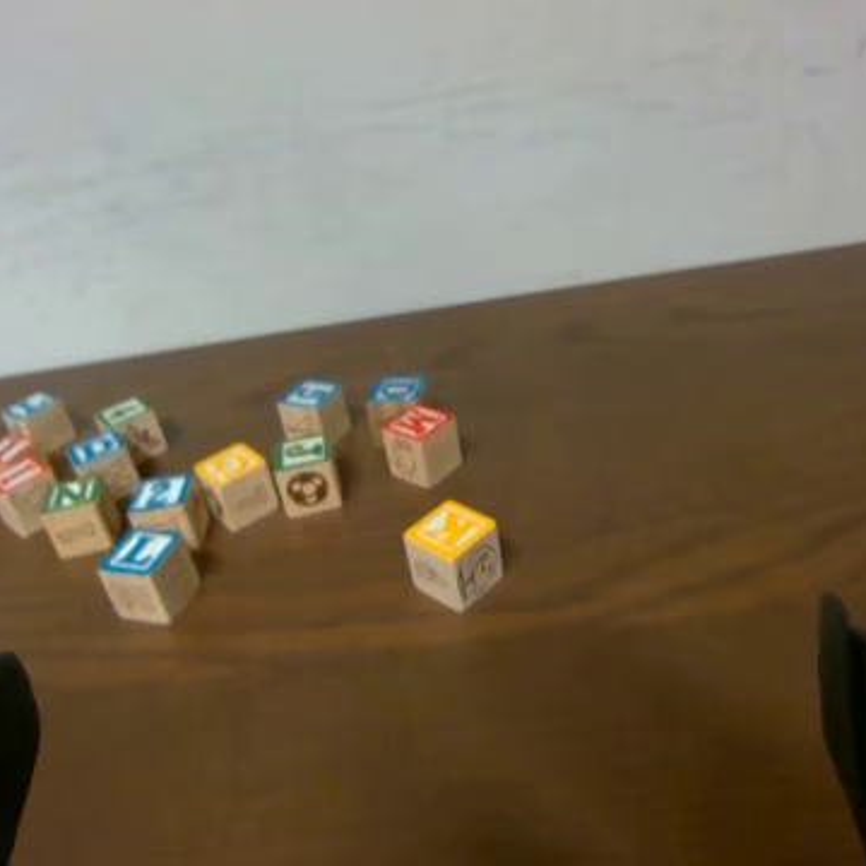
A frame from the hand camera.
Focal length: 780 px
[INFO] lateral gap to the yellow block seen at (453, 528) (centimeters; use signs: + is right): 1.7
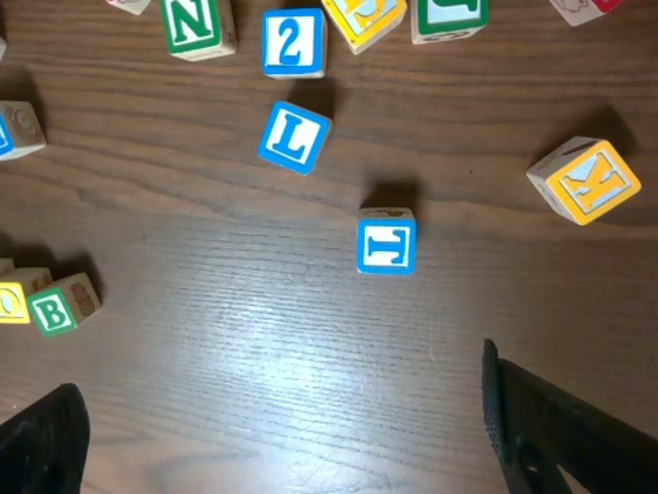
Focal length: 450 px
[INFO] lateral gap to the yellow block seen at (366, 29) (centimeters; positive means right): 4.5
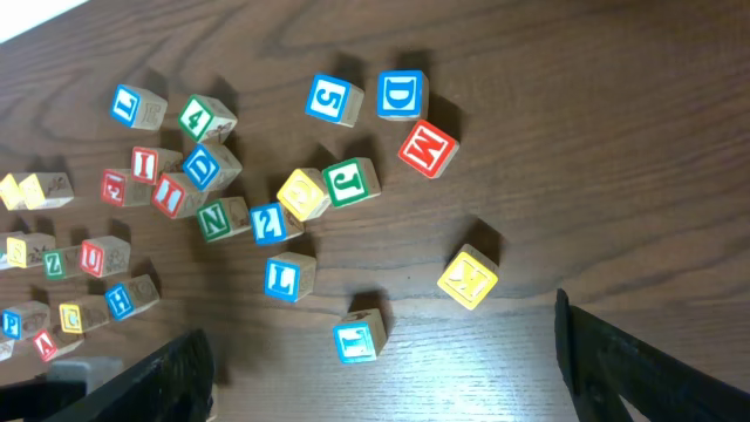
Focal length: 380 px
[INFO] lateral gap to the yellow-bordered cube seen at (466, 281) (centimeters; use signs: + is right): 6.4
